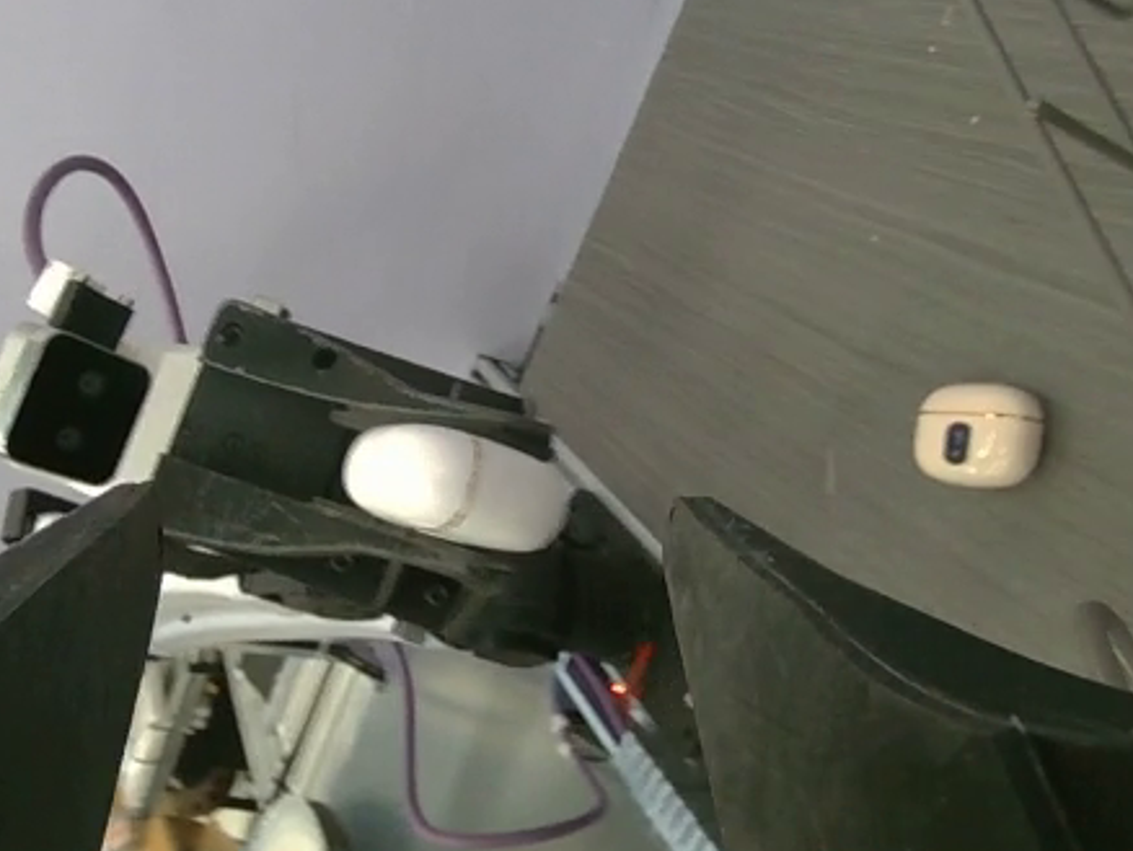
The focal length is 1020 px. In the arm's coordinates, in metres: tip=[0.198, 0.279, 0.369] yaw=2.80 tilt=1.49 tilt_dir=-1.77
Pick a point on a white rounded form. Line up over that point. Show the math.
White rounded form: pixel (456, 484)
Going straight down, the gripper lands: right of the picture
Offset right in the picture ≈ -0.048 m
Offset up in the picture ≈ 0.033 m
Picture right, in the arm's axes = (cos(yaw), sin(yaw)) = (cos(2.80), sin(2.80)) = (-0.942, 0.335)
Picture up, in the arm's axes = (-sin(yaw), cos(yaw)) = (-0.335, -0.942)
Move = offset right × picture right + offset up × picture up = -0.048 × (-0.942, 0.335) + 0.033 × (-0.335, -0.942) = (0.034, -0.047) m
Goal = tip + move = (0.198, 0.279) + (0.034, -0.047) = (0.232, 0.232) m
Length of the move = √(0.034² + (-0.047)²) = 0.058 m
Lined up already (within 0.02 m)? 0.058 ≥ 0.02, so no
